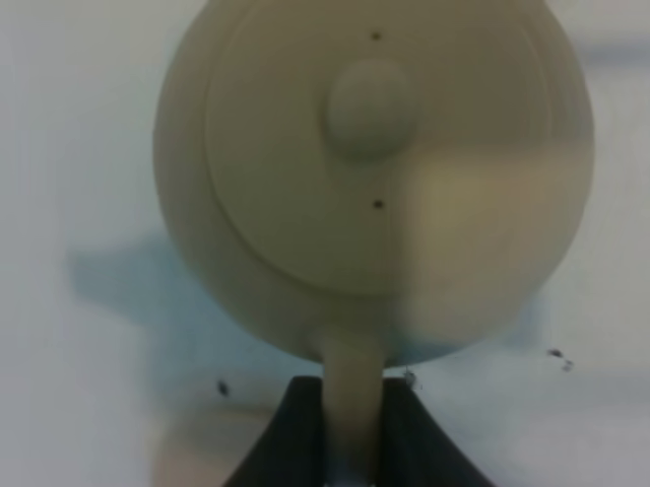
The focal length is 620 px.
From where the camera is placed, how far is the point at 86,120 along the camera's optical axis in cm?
26.4

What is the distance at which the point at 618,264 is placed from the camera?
0.672ft

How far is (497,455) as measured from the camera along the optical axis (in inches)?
9.35

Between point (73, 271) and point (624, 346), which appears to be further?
point (73, 271)

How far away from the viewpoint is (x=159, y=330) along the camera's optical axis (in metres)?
0.277

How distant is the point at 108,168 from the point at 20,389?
134 millimetres

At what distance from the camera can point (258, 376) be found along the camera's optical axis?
26.4 cm

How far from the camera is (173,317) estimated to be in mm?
273

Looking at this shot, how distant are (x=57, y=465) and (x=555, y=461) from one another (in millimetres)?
245

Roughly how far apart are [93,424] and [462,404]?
0.596ft

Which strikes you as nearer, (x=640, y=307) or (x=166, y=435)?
(x=640, y=307)

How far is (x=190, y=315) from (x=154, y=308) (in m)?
0.018

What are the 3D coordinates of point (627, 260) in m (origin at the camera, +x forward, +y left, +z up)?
(0.204, -0.099, -0.007)

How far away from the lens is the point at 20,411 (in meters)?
0.322

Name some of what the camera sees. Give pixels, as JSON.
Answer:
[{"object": "squat beige ceramic teapot", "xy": [376, 174]}]

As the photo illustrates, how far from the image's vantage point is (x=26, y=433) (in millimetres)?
325

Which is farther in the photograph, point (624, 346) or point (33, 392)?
point (33, 392)

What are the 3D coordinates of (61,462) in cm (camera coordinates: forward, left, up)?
(32.2, 13.5, -11.5)
